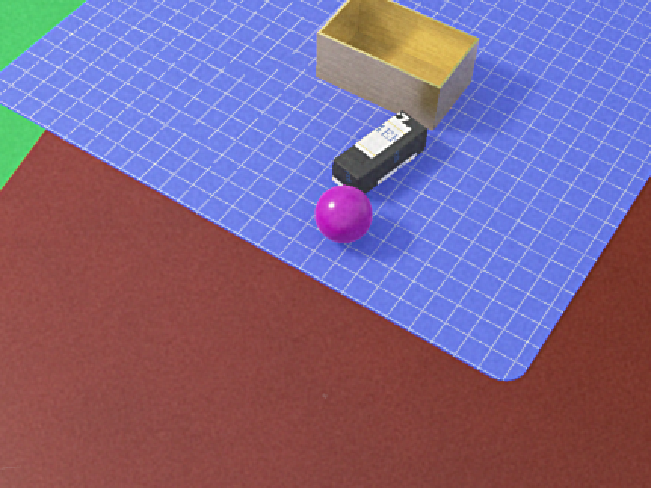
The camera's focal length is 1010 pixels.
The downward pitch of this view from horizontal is 53°.
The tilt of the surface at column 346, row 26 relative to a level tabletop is 90°.
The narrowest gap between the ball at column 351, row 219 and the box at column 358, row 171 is 11 mm.
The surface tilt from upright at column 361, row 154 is 90°.
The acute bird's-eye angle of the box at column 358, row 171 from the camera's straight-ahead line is 44°.
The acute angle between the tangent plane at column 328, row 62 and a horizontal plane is 90°.
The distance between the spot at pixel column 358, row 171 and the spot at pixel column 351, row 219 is 52 mm.
